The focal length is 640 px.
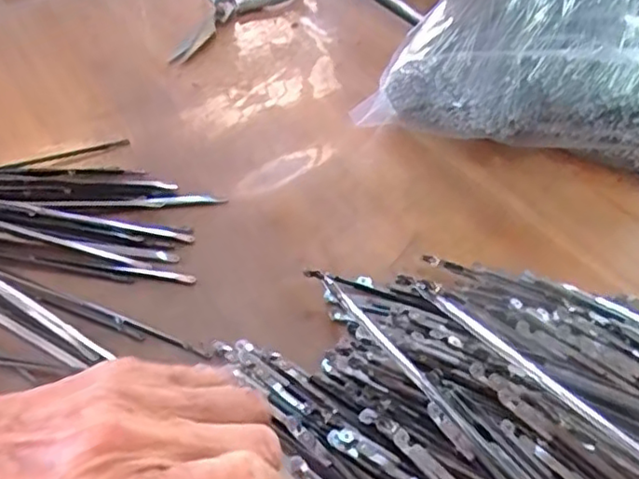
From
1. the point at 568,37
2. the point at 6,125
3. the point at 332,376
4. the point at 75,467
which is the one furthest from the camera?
the point at 6,125

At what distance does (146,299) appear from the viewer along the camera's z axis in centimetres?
36.8

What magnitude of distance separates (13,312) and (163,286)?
7.7 cm

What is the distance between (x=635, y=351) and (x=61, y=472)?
0.248 m

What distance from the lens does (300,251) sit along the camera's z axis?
38.9 cm

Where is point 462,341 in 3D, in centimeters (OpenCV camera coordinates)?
(6.9, 4.9, 30.3)

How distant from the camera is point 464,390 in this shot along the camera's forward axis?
281mm

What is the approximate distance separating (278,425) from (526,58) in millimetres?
305

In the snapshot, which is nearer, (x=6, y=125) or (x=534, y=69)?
(x=534, y=69)

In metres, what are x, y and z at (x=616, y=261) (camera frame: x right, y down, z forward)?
(0.189, 0.014, 0.397)

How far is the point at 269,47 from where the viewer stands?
0.556 metres

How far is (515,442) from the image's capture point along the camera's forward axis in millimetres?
268

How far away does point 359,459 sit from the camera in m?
0.279

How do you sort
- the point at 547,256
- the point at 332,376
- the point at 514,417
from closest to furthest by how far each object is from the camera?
the point at 514,417
the point at 332,376
the point at 547,256

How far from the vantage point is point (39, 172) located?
0.426m

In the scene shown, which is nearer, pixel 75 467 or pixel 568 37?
pixel 75 467

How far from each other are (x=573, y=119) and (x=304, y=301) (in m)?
0.226

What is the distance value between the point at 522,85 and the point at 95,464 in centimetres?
35.8

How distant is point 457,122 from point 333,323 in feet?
0.640

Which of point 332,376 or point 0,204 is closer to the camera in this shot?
point 332,376

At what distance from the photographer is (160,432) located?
19.9 centimetres

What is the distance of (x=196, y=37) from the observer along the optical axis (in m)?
0.549

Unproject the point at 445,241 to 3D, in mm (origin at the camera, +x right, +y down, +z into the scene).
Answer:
(79, 2, 396)
